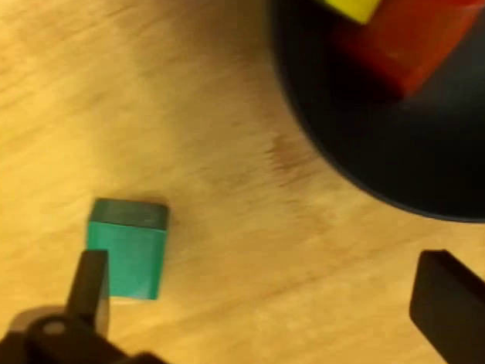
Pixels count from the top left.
**Question:** Is more or less of the scuffed red block at column 432, row 5 found on the photo's right half than on its left half?
**Answer:** More.

**Question:** If the green block at column 127, row 222 drifted to the right in the image and the scuffed red block at column 432, row 5 didn't move, would the two get closer horizontally?
**Answer:** Yes.

**Question:** In top-left-origin pixel coordinates, would checking whether the y of the scuffed red block at column 432, row 5 is below the y of the green block at column 127, row 222 numerically return true?
**Answer:** Yes.

